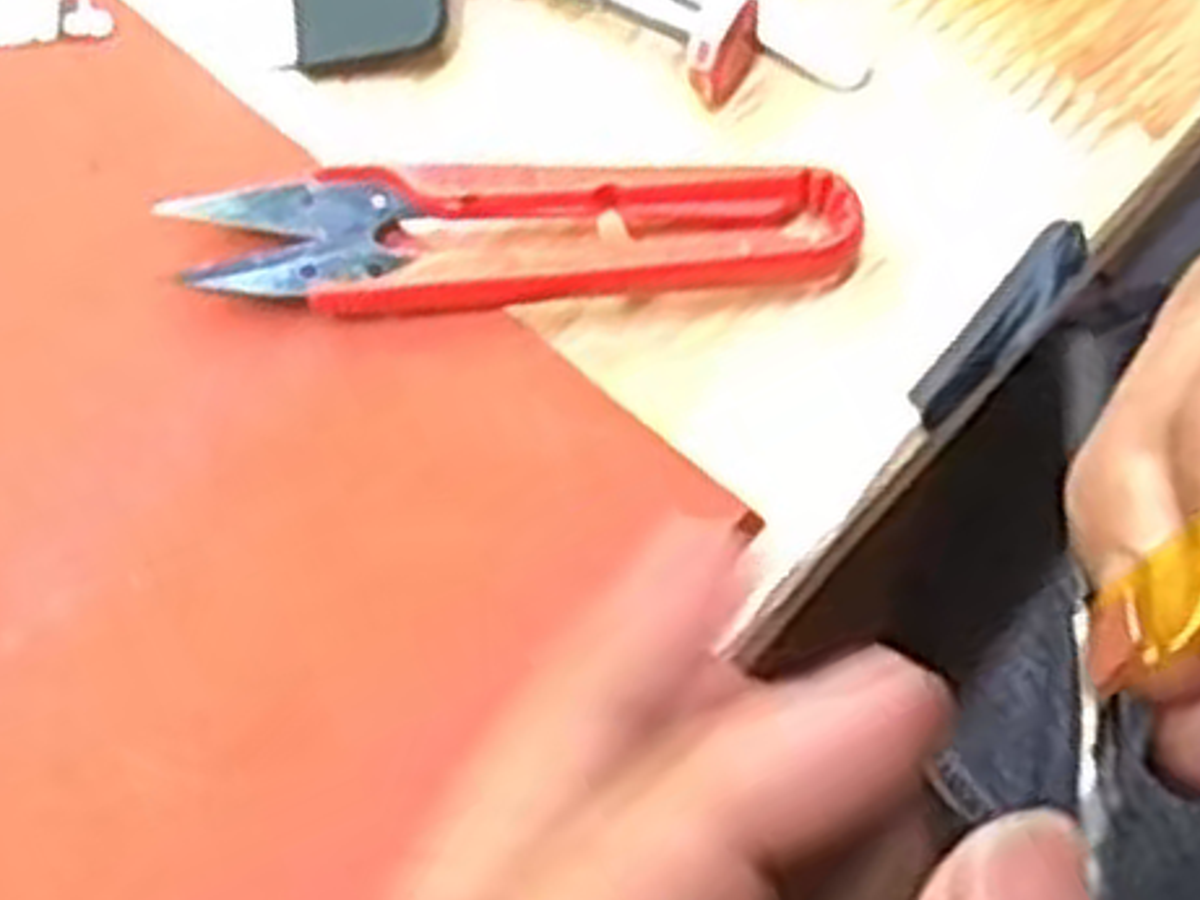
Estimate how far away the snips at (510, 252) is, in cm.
29.1
